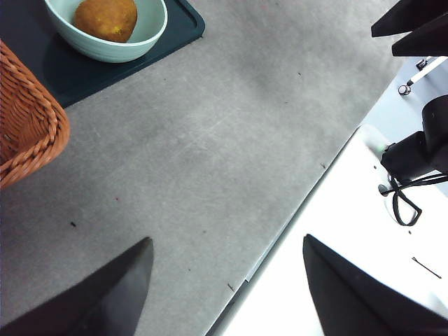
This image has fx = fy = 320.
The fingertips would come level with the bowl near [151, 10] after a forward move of 298 millimetres.
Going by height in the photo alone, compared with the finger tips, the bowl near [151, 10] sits higher.
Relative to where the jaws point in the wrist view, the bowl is 112 millimetres up.
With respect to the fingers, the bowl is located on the left.
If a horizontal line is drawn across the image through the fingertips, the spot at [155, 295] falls below it.
